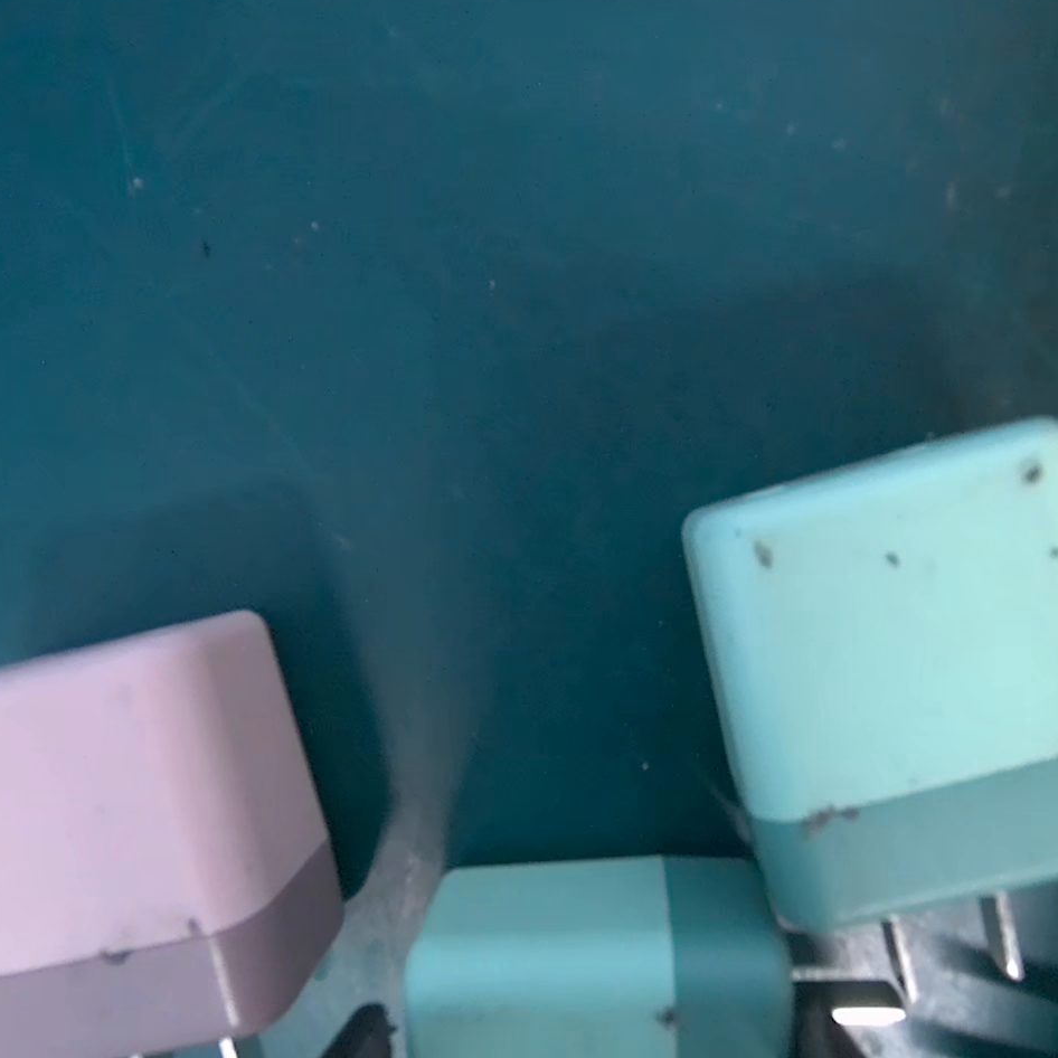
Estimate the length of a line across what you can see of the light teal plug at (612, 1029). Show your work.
Real size ≈ 4.2 cm
Opposite edges: (407, 1029), (791, 1029)
Size in pixels = 791 − 407 = 384 px
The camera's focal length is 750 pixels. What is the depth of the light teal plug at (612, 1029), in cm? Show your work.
Distance from the camera = focal length × real size / size in pixels = 750 × 4.2 / 384 = 8.2 cm
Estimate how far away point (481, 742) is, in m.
0.107
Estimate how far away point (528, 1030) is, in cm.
8.2
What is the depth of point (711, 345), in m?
0.097
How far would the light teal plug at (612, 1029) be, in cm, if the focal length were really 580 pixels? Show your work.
Distance from the camera = focal length × real size / size in pixels = 580 × 4.2 / 384 = 6.3 cm
